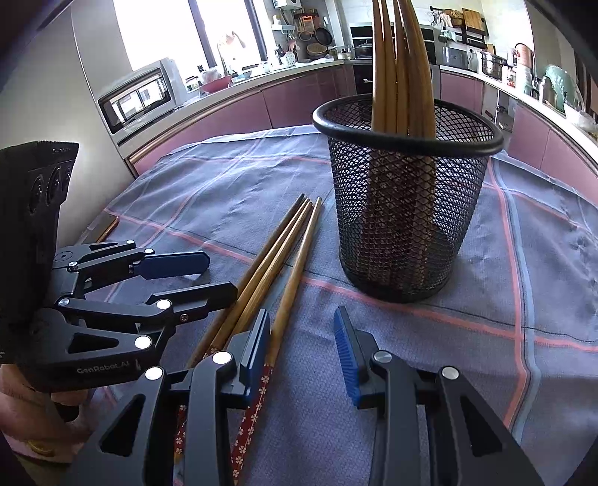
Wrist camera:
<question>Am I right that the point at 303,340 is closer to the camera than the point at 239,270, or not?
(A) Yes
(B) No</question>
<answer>(A) Yes</answer>
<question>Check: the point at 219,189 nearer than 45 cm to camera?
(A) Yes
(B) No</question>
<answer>(A) Yes</answer>
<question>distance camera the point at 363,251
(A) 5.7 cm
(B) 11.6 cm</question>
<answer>(B) 11.6 cm</answer>
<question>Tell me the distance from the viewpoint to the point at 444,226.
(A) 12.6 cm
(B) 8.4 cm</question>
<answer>(B) 8.4 cm</answer>
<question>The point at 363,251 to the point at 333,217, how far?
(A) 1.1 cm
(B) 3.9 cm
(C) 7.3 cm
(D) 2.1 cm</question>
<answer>(C) 7.3 cm</answer>
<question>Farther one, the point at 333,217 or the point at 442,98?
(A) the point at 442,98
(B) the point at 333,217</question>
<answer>(A) the point at 442,98</answer>
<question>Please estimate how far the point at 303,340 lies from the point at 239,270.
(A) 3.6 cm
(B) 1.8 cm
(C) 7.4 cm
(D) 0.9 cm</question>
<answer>(C) 7.4 cm</answer>
